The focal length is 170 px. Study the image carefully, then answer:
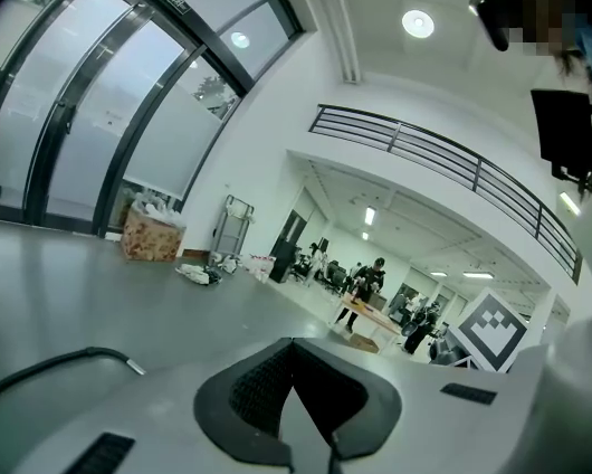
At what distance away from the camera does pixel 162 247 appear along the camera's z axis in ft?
5.37

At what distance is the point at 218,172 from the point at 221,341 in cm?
205.6

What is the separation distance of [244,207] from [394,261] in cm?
571.2

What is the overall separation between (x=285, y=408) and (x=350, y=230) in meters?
6.01

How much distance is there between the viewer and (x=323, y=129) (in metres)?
3.07

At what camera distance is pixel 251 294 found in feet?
7.30

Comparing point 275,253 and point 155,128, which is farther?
point 275,253

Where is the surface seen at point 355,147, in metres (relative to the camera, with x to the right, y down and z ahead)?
(1.002, -1.525, 2.630)

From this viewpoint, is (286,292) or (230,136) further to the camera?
(286,292)

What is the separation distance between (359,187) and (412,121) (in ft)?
5.76

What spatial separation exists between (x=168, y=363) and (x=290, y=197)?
12.549 feet

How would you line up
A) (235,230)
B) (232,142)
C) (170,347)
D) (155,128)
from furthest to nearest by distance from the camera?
(235,230), (232,142), (155,128), (170,347)

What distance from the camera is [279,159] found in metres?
3.06

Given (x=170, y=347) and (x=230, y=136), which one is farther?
(x=230, y=136)

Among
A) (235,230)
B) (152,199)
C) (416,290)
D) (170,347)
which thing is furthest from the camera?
(416,290)

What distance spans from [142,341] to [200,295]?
33.76 inches

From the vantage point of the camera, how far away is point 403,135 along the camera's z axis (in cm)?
253.4

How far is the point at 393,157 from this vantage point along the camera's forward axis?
93.82 inches

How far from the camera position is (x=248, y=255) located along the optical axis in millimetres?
3472

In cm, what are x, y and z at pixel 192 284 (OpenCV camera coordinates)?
(-115.5, 51.5, 165.1)

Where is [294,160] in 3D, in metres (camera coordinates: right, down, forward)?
(-0.029, -1.631, 3.468)

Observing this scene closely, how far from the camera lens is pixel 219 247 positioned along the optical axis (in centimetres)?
250.3

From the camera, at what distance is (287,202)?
4.03 metres
